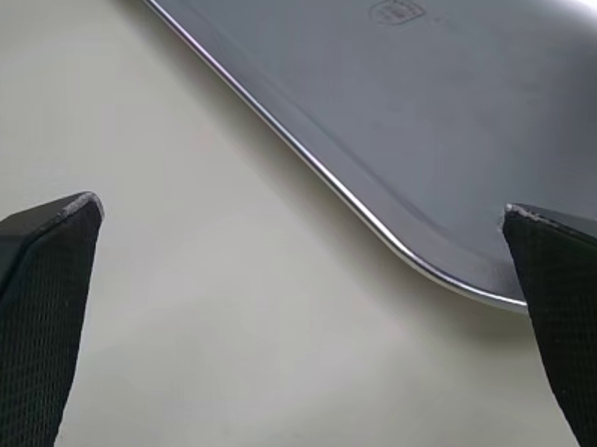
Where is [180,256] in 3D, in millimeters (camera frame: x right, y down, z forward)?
(-36, 10, 174)

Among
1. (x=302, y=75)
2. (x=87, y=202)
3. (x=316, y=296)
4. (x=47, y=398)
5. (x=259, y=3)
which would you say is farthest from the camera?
(x=259, y=3)

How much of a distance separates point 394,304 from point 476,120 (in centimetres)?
8.5

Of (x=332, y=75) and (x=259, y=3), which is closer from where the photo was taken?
(x=332, y=75)

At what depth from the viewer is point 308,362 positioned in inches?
6.01

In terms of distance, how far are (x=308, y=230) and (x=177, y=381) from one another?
0.193ft

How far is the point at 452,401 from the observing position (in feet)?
0.474

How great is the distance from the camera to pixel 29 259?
2.79 inches

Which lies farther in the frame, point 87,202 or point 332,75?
point 332,75

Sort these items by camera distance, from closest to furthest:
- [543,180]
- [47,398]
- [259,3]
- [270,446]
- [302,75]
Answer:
[47,398]
[270,446]
[543,180]
[302,75]
[259,3]

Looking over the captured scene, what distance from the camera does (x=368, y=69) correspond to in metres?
0.232

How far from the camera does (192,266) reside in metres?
0.172

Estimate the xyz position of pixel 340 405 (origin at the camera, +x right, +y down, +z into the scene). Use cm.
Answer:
(1.0, 4.4, 14.5)

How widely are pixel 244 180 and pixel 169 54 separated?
83mm

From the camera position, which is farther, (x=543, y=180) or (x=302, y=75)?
(x=302, y=75)

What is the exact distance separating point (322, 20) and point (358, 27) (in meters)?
0.017

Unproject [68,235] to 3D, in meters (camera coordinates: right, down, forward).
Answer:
(-0.034, 0.002, 0.084)

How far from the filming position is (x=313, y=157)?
0.175 metres

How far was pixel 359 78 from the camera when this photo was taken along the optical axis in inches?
8.98

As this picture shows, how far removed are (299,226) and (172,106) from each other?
0.077 m

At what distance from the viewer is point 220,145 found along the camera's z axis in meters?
0.205

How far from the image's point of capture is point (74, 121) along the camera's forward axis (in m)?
0.217
